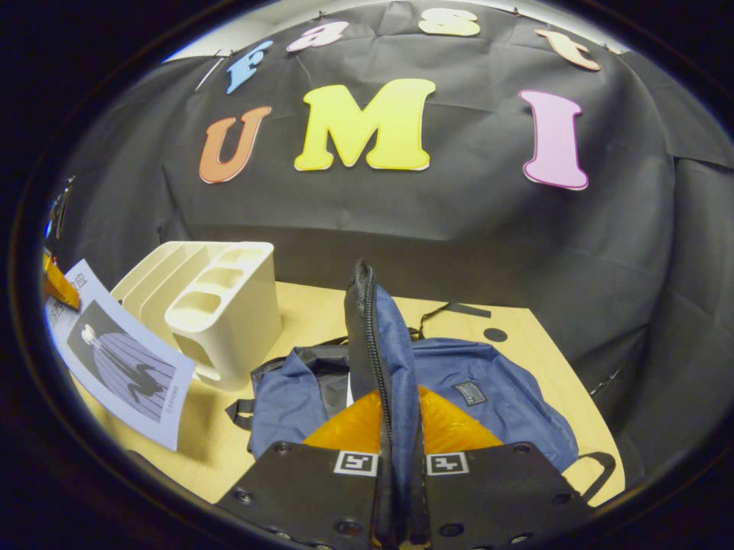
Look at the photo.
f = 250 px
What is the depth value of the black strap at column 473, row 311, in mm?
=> 576 millimetres
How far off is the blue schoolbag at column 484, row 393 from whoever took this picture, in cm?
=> 27.6 centimetres
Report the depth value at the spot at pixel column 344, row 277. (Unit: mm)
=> 661 millimetres
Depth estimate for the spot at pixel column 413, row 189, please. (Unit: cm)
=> 53.6 centimetres
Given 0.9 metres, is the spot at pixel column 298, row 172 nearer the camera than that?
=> yes
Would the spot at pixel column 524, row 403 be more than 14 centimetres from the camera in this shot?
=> yes
